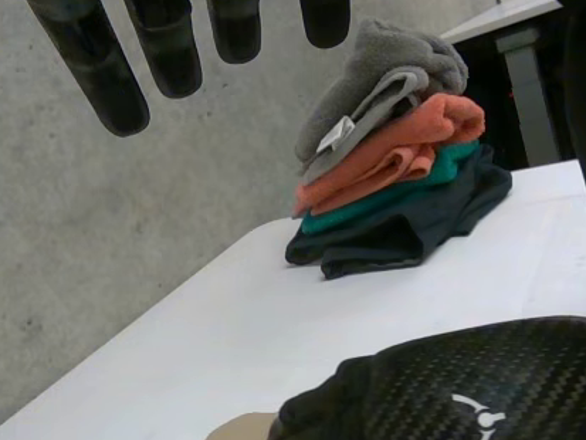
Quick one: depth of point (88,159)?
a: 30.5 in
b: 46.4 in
a
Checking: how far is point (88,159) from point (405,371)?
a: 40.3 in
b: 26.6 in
b
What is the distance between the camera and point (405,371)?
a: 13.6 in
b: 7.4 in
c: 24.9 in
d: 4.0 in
b
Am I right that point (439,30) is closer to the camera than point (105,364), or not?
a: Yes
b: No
b
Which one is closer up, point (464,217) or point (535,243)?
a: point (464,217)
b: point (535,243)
b
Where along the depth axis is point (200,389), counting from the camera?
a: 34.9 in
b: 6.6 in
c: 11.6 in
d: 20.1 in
d
